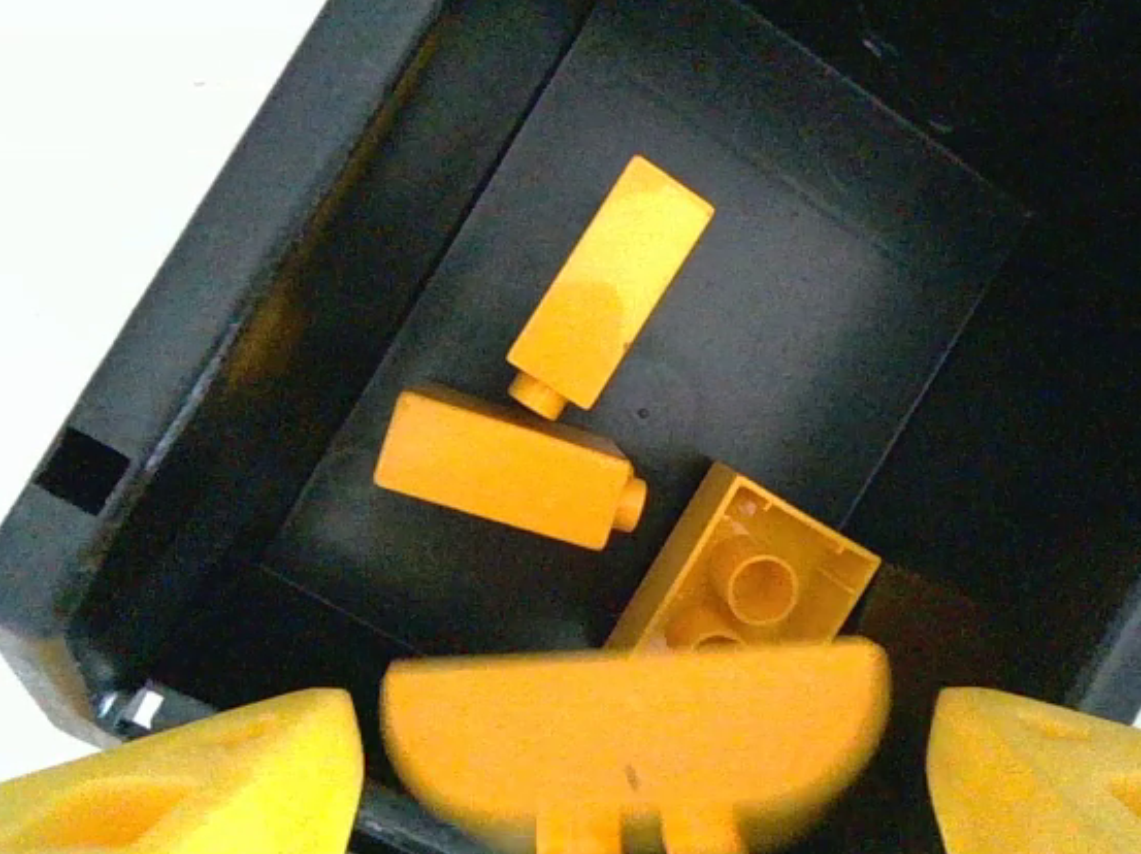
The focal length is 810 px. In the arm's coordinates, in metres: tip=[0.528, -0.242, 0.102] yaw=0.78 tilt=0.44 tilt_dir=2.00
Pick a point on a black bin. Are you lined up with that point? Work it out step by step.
Black bin: pixel (302, 217)
Where the gripper would land: (584, 587)
Error right in the picture ≈ -0.036 m
Error up in the picture ≈ 0.056 m
Picture right, in the arm's axes = (cos(yaw), sin(yaw)) = (cos(0.78), sin(0.78)) = (0.711, 0.703)
Picture up, in the arm's axes = (-sin(yaw), cos(yaw)) = (-0.703, 0.711)
Move = error right × picture right + error up × picture up = -0.036 × (0.711, 0.703) + 0.056 × (-0.703, 0.711) = (-0.065, 0.015) m
New position = tip + move = (0.528, -0.242) + (-0.065, 0.015) = (0.463, -0.227) m
Distance to move = √((-0.065)² + 0.015²) = 0.067 m
Lined up (within 0.02 m)? 0.067 ≥ 0.02, so no
